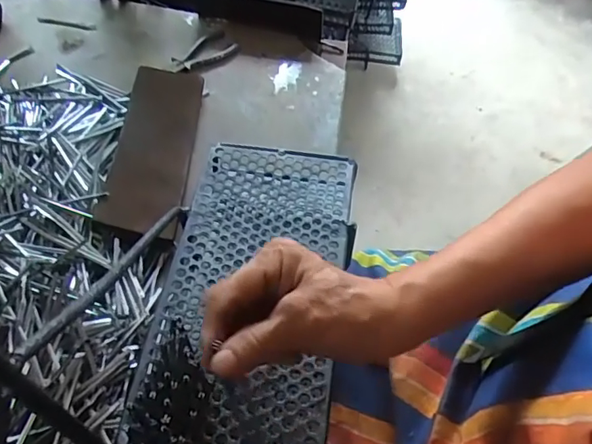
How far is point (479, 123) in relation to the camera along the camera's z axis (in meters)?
1.445

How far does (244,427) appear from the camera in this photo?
0.368 metres

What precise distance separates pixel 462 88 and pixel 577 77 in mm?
406

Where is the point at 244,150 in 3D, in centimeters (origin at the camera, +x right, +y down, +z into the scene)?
(-5.1, -7.2, 52.2)

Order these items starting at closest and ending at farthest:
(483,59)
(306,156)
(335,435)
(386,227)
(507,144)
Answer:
(335,435), (306,156), (386,227), (507,144), (483,59)

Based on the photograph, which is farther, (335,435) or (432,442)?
(335,435)

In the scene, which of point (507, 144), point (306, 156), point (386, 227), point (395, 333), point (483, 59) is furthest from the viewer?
point (483, 59)

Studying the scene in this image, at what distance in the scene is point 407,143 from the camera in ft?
4.505

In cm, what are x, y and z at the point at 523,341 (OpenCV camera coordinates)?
(16.6, 8.7, 38.1)

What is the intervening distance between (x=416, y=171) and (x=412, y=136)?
0.122 m

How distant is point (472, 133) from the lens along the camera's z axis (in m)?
1.420

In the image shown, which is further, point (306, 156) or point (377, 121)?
point (377, 121)

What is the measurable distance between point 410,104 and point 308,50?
797mm

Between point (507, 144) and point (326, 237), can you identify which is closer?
point (326, 237)

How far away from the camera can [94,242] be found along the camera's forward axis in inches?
21.43

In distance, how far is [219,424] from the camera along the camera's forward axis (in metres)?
0.369

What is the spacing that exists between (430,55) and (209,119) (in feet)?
3.654

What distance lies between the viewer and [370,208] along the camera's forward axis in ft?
4.175

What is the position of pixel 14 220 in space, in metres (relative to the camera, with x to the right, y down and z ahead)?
(-0.281, -0.002, 0.519)

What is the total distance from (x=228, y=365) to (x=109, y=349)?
20.7 cm

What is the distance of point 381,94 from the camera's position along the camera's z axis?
1.496m

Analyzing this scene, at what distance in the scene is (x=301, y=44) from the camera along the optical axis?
75.7 cm

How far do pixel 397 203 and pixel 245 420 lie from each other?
974 millimetres
